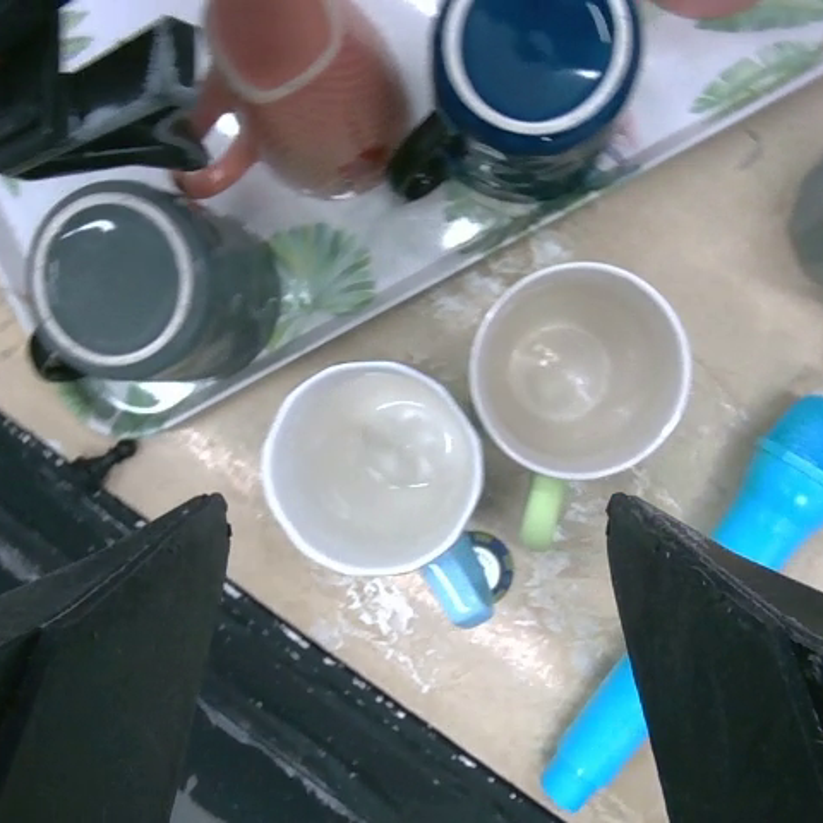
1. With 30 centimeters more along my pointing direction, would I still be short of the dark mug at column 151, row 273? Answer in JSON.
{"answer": false}
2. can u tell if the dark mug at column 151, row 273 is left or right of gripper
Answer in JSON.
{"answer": "left"}
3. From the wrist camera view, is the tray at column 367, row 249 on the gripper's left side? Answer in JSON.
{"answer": true}
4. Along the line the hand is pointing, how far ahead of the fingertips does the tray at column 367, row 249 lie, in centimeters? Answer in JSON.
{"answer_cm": 24.1}
